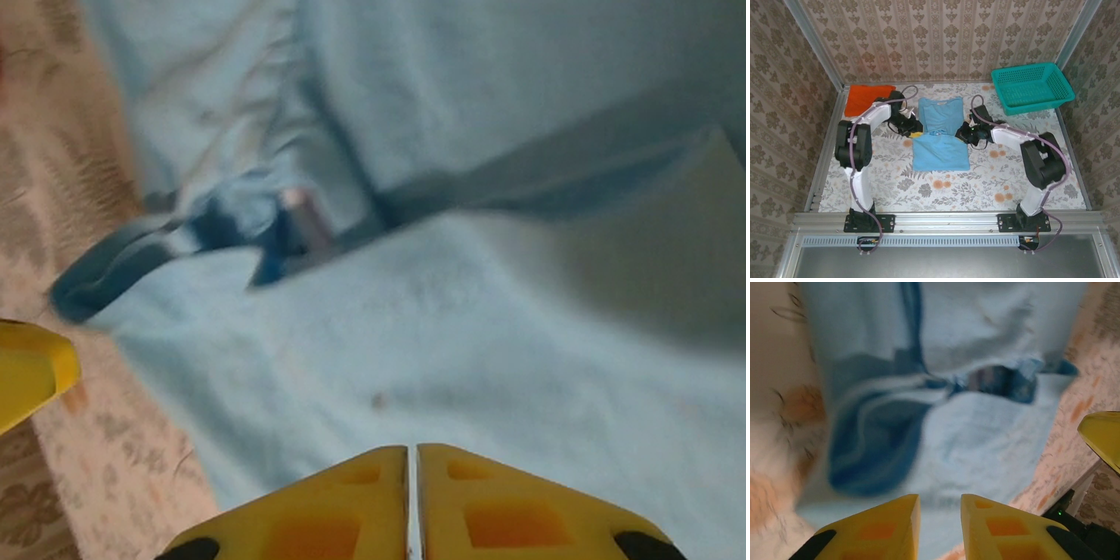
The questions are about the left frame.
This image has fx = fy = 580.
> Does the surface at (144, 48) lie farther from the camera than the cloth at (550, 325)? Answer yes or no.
Yes.
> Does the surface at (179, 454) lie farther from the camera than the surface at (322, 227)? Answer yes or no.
Yes.
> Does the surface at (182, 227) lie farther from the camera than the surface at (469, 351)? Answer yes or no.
Yes.
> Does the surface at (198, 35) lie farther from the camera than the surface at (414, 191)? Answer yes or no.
Yes.
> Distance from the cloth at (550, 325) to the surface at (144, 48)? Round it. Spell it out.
Nineteen centimetres.
